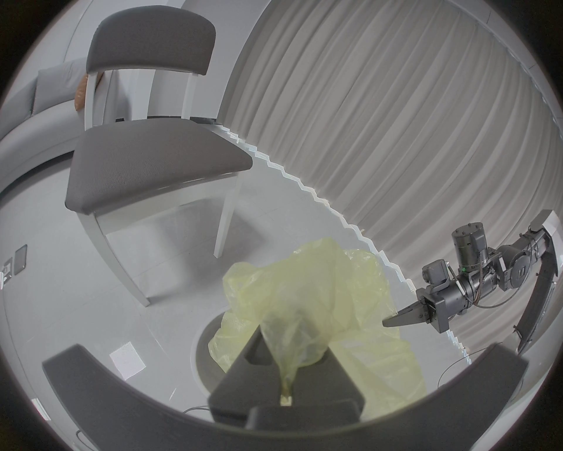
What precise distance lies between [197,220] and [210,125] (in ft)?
6.14

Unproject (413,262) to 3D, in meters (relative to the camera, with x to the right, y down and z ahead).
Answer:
(1.230, 0.336, 1.121)

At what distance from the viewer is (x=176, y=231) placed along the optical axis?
59.5 centimetres

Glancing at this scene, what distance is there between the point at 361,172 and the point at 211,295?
52.21 inches

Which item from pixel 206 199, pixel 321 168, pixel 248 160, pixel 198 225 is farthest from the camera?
pixel 321 168

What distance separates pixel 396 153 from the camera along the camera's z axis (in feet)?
3.12

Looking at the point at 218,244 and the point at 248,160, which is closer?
the point at 248,160

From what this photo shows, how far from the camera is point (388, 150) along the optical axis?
97.5 cm

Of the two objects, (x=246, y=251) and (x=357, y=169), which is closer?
(x=246, y=251)

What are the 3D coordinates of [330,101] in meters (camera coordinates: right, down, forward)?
(0.426, -1.092, 1.056)

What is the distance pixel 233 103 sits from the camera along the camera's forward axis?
1559 millimetres

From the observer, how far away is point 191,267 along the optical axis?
1.734ft

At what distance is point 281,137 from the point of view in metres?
1.42

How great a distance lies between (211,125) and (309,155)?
1.53 metres

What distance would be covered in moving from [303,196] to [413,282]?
4.650 feet

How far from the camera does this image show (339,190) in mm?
1324

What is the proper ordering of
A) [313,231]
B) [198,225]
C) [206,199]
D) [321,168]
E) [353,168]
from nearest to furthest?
1. [198,225]
2. [206,199]
3. [313,231]
4. [353,168]
5. [321,168]

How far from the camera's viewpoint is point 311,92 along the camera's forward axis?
3.631ft

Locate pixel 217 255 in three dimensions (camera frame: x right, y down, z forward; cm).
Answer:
(-26.4, 11.8, 59.2)

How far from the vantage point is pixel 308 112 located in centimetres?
122.9

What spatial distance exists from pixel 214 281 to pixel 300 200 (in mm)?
961

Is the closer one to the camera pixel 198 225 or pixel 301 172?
pixel 198 225

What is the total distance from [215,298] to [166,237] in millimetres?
335
